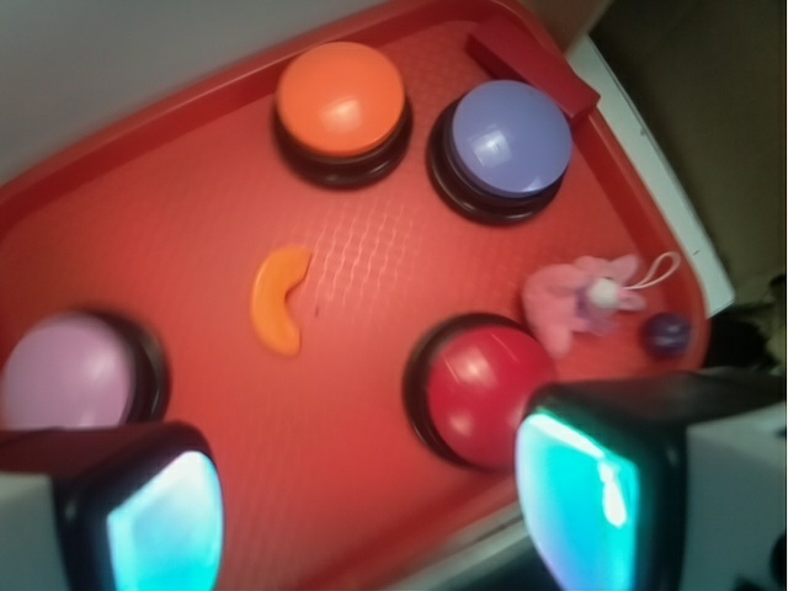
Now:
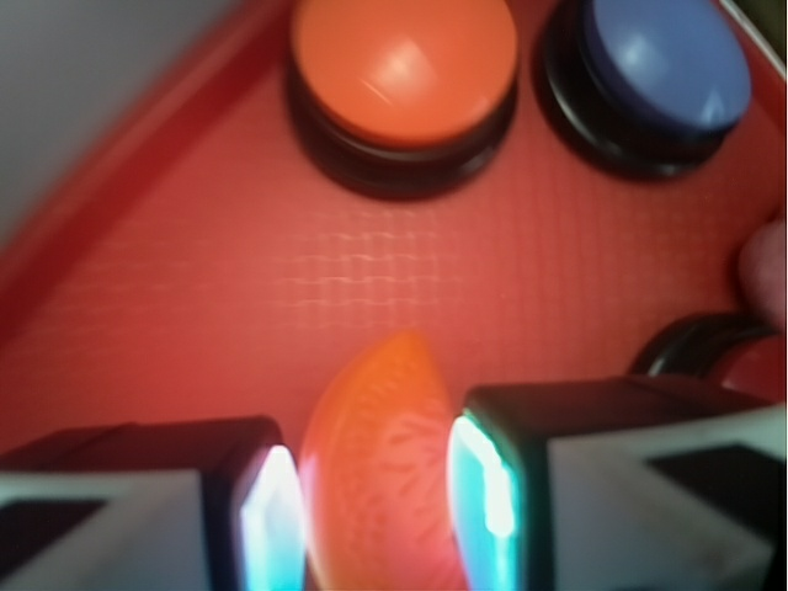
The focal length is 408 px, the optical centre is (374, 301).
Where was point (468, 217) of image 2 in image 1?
[358, 202]
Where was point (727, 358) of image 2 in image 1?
[466, 331]
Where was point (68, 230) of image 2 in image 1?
[122, 124]
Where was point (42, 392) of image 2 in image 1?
[67, 211]
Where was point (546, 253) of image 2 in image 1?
[397, 241]
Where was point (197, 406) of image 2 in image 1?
[154, 252]
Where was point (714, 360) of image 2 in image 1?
[461, 330]
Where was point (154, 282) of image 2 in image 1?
[159, 172]
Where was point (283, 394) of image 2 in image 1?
[206, 264]
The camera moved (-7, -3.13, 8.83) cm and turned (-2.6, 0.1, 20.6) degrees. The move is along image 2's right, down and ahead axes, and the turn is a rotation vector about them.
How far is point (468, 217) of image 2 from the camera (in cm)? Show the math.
Same point in image 1: (358, 202)
Lens distortion: small
With the camera's turn undone = (358, 202) rotated by (2.6, -0.1, -20.6) degrees = (320, 195)
Shift in x = 320 - 468 = -148 px
Pixels from centre = 320 - 374 = -54 px
Depth = (focal length × move right - pixels from centre × move ahead) / shift = (408 × (-7) - (-54) × 8.83) / (-148) = (-2856 - (-476.82)) / (-148) = -2379.18 / (-148) = 16.1 cm
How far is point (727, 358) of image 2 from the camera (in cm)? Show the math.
Same point in image 1: (466, 331)
Lens distortion: too large to triangulate
Depth ≈ 12.8 cm
